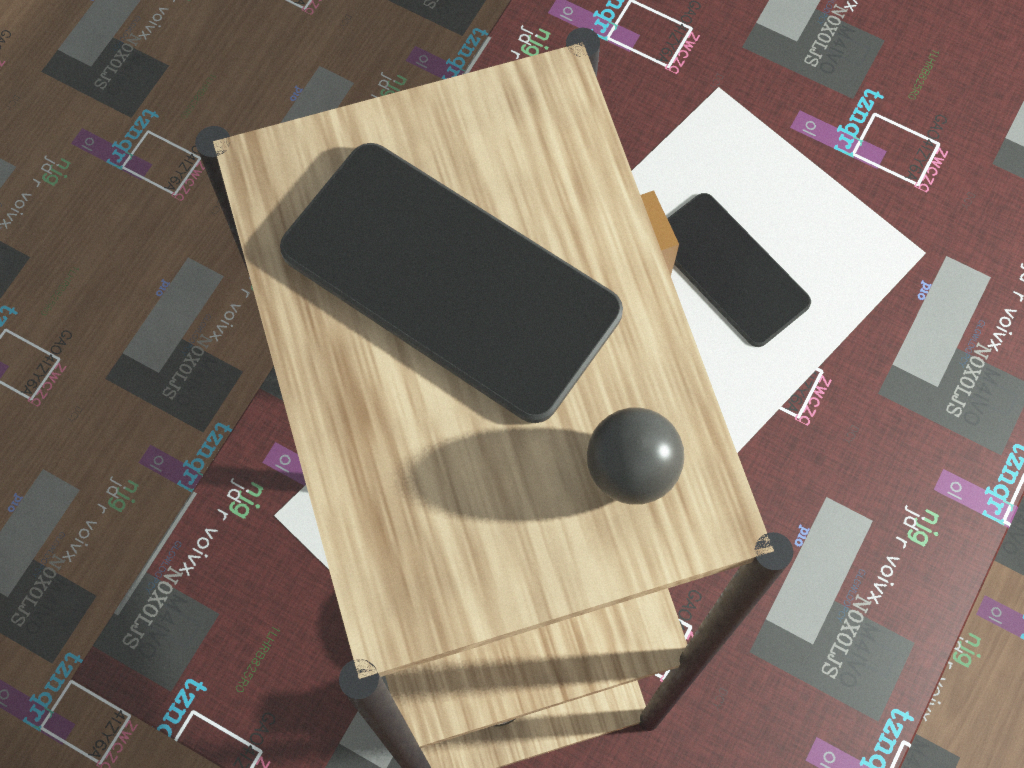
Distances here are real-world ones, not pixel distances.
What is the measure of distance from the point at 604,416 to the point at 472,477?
0.067m

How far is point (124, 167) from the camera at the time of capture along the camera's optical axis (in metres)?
2.318

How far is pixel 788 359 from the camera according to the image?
135.9cm

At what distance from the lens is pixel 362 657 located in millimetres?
642

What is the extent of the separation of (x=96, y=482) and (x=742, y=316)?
3.772 feet

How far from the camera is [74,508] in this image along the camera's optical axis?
7.000ft

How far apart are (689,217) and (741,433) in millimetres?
215

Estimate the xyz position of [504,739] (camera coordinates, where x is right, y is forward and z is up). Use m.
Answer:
(-0.006, 1.232, -0.296)

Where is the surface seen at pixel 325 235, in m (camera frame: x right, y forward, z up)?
(-0.088, 0.700, 0.070)

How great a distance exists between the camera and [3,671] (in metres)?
2.055

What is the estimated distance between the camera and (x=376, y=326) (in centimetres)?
69.3

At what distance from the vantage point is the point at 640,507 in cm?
66.4

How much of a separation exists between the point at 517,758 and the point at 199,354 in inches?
45.27

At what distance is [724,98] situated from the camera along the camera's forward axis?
4.757 feet

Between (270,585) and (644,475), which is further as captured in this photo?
(270,585)

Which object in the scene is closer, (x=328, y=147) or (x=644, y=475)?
(x=644, y=475)

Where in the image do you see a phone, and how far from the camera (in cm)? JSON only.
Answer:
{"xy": [735, 271], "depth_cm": 137.9}

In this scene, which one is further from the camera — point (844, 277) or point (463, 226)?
point (844, 277)
